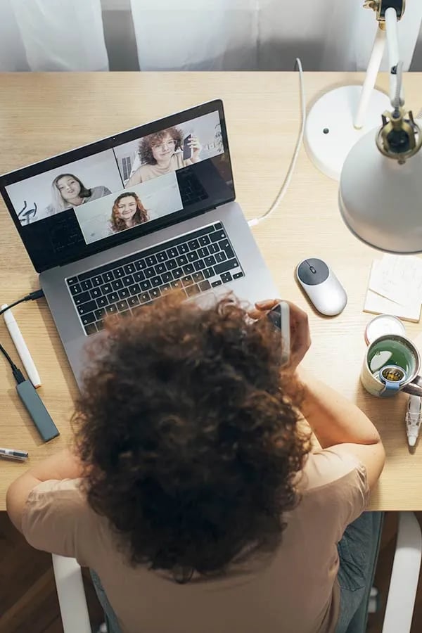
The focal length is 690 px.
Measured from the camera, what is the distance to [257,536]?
2.48ft

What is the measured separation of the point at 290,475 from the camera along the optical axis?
782 mm

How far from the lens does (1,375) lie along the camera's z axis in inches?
42.7

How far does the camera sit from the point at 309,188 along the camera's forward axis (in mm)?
1188

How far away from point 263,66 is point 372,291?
2.02ft

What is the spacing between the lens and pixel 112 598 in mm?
859

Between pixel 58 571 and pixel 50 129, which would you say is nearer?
pixel 58 571

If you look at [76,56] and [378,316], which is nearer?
[378,316]

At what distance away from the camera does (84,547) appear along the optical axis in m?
0.86

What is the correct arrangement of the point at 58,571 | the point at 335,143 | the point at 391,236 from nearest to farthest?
the point at 391,236, the point at 58,571, the point at 335,143

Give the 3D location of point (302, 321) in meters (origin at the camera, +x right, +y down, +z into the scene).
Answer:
(0.13, 0.01, 1.00)

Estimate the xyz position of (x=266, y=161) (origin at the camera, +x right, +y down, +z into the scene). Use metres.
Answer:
(0.10, -0.27, 1.21)

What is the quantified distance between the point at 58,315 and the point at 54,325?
0.9 inches

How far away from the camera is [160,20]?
50.9 inches

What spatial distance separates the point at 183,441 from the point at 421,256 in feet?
2.05

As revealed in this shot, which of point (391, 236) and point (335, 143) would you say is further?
point (335, 143)

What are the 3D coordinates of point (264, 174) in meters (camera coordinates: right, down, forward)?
(0.09, -0.25, 1.20)

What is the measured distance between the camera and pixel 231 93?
1.25 m

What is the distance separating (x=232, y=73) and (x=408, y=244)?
618 mm

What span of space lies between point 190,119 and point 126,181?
0.13 metres

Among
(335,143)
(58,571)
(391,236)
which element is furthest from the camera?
(335,143)

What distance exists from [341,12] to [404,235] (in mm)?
677

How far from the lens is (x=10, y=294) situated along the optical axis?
1127 mm
